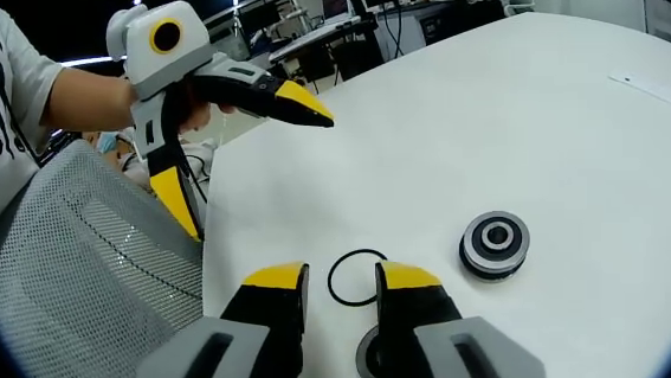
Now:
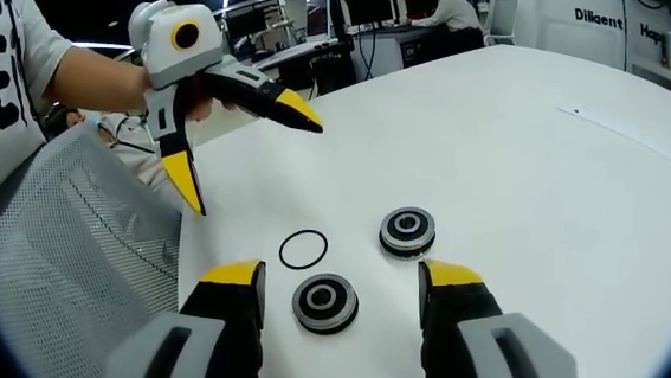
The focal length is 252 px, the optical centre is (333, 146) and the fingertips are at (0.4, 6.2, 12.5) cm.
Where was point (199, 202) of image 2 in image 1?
[194, 224]
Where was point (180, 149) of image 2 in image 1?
[170, 165]
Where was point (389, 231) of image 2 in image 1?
[475, 247]
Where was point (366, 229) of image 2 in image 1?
[428, 238]
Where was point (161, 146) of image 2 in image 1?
[149, 163]
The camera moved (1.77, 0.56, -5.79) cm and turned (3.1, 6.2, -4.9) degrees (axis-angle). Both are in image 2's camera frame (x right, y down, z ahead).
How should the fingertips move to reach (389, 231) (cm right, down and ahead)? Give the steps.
Same point in image 1: (475, 247)
Lens distortion: too large to triangulate
Depth ≈ 17.7 cm
Right of the camera ≈ 4.2 cm
Down from the camera ≈ 6.4 cm
From the fingertips = (right, down, depth) - fingertips = (4.2, 6.4, 17.7) - (0.4, 6.2, 12.5) = (3.8, 0.2, 5.2) cm
If I closed now, would that point be between the fingertips? no
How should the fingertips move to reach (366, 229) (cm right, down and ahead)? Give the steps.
Same point in image 1: (428, 238)
Lens distortion: too large to triangulate
Depth ≈ 20.6 cm
Right of the camera ≈ 2.8 cm
Down from the camera ≈ 7.1 cm
From the fingertips = (right, down, depth) - fingertips = (2.8, 7.1, 20.6) - (0.4, 6.2, 12.5) = (2.4, 0.9, 8.1) cm
If I closed now, would that point be between the fingertips? no
